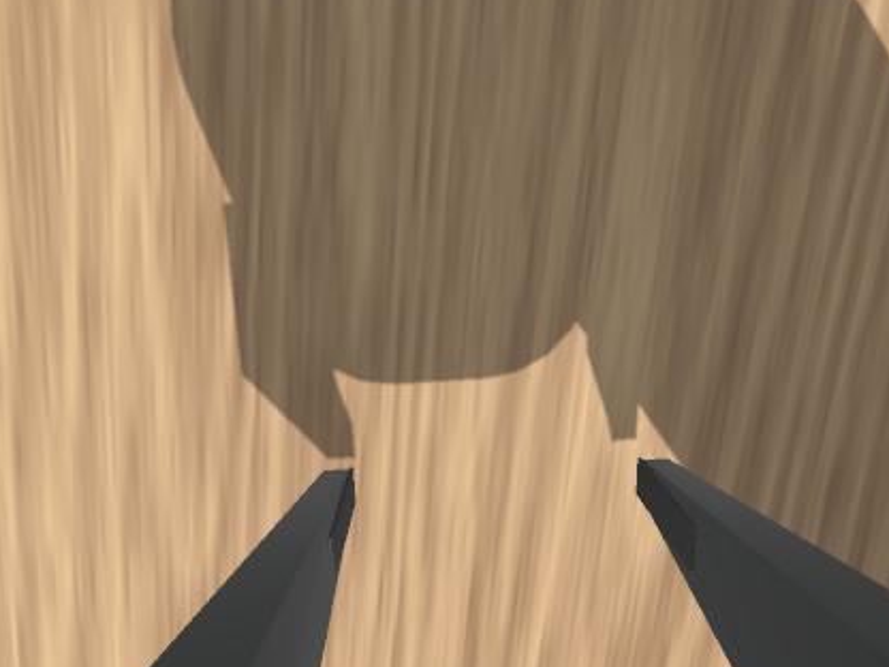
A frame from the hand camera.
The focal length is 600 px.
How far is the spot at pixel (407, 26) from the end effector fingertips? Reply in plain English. Distance from the fingertips to the spot at pixel (407, 26): 10.1 cm.
